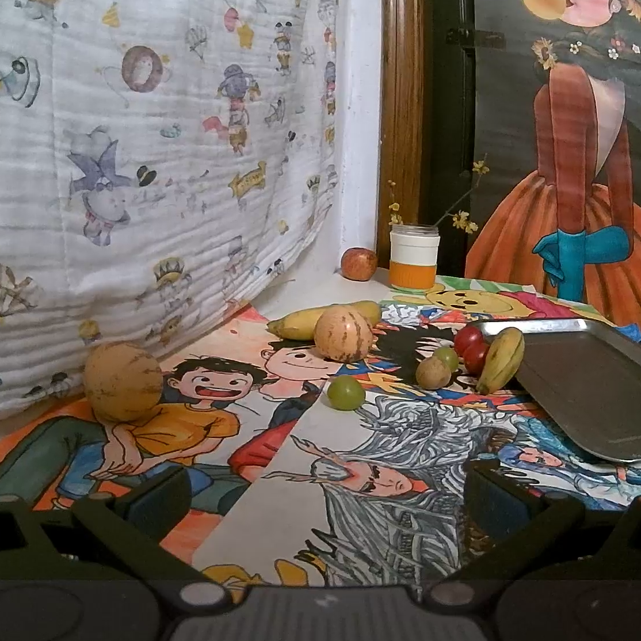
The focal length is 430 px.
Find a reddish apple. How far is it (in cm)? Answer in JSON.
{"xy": [359, 262], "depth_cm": 72.1}
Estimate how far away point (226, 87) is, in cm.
30.0
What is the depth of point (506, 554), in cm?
7.0
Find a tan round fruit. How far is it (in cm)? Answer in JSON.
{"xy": [123, 381], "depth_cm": 23.5}
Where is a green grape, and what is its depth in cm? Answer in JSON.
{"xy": [347, 395], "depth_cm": 29.5}
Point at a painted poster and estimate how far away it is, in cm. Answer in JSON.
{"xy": [583, 208], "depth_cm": 81.2}
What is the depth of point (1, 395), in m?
0.187
